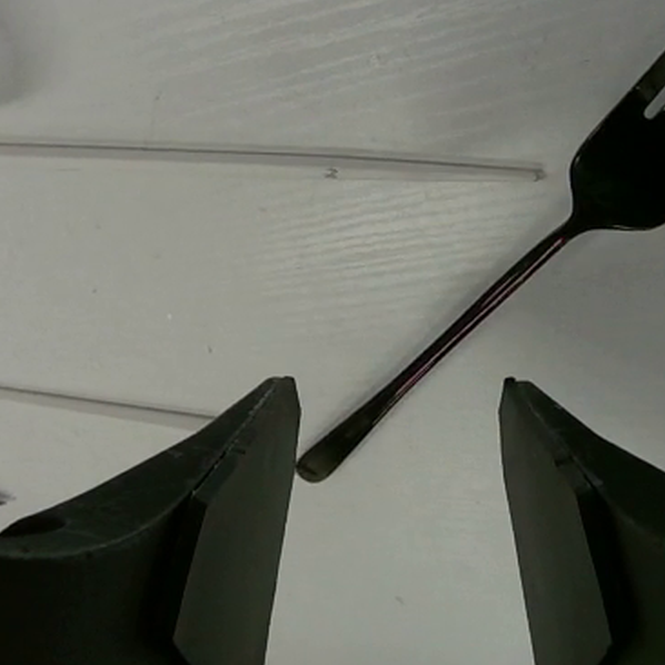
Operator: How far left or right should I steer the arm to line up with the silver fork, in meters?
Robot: 0.047 m to the right, more or less.
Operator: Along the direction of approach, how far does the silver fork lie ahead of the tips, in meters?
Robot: Around 0.026 m forward.
